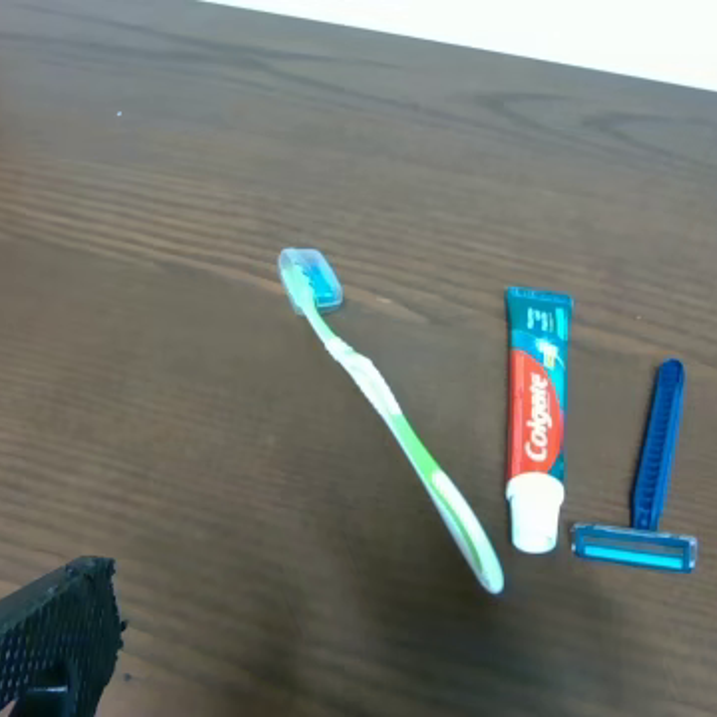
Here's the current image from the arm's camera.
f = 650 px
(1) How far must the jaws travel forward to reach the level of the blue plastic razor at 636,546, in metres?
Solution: 0.116 metres
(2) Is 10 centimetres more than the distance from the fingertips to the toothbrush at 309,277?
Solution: no
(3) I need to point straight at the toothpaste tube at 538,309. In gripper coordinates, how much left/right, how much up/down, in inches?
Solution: 2.4 inches right, 1.8 inches down
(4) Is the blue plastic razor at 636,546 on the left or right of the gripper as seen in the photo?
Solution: right
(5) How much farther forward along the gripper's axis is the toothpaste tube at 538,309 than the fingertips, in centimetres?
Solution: 22.5 centimetres
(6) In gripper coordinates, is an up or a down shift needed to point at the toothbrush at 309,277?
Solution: down
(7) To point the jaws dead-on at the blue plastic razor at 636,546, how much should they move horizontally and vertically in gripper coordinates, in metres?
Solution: 0.084 metres right, 0.097 metres down
